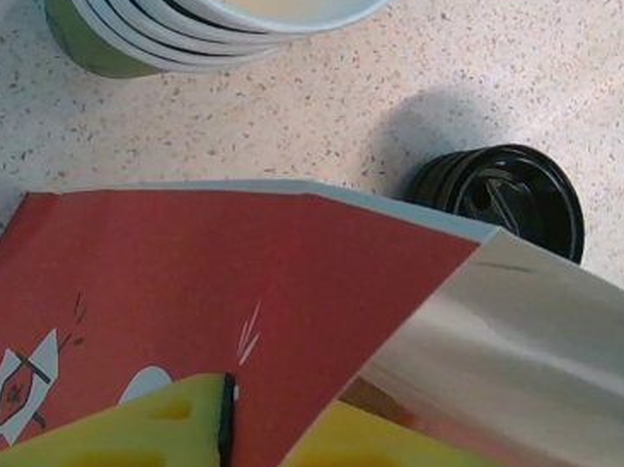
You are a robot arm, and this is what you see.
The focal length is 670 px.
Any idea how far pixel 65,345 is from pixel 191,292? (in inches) 2
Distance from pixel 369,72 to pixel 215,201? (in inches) 11
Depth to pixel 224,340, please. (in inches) 4
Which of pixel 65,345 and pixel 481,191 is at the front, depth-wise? pixel 65,345
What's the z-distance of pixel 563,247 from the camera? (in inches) 15
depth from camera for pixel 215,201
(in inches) 4
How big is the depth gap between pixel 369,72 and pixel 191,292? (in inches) 11
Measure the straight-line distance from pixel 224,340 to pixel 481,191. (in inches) 12
